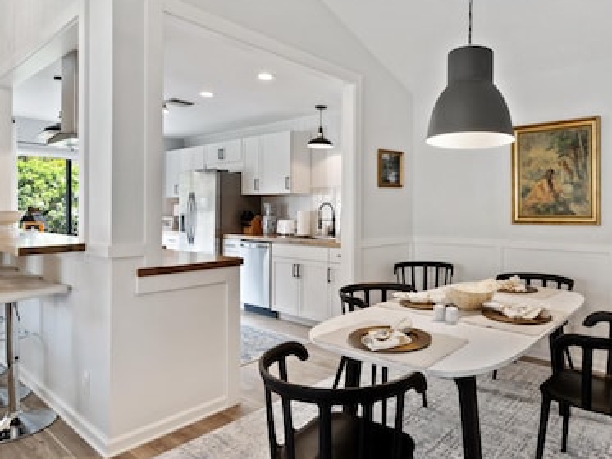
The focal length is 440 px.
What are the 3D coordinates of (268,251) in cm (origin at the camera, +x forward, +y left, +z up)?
(512, 37, -24)

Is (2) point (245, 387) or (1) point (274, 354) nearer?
(1) point (274, 354)

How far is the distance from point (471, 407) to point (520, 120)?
2695 mm

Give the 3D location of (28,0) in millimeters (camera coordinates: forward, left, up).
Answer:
(3390, 1894, 1618)

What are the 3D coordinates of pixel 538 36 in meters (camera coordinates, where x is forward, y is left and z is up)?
(2.94, -1.73, 1.43)

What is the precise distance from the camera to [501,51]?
10.6ft

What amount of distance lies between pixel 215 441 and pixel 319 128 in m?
3.92

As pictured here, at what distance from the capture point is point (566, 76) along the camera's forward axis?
3.11 m

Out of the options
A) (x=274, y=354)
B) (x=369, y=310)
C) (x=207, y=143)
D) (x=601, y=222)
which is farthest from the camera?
(x=207, y=143)

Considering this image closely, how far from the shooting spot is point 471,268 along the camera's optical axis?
384 cm

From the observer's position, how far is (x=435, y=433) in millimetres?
2379

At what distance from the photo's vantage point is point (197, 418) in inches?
109

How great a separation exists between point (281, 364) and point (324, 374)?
1864mm

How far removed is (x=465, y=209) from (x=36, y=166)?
6.45m

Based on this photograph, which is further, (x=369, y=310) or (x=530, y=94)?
(x=530, y=94)

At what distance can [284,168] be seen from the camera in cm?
559

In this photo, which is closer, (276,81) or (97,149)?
(97,149)

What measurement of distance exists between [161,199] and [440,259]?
2612mm

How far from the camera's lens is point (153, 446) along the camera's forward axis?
8.26 ft

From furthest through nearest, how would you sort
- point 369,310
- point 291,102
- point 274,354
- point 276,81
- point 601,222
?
point 291,102 > point 276,81 > point 601,222 > point 369,310 > point 274,354

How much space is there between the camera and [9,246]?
2756 mm

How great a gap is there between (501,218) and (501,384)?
1388 mm

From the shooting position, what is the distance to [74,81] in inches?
132
